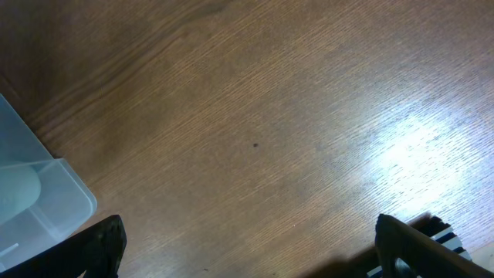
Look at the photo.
### How far do I need to slide sideways to line up with the container seen at (47, 198) in m?
Maybe 0.234 m left.

### What's the along-axis gap between the gripper tips and the container seen at (47, 198) in m?
Something like 0.164 m.

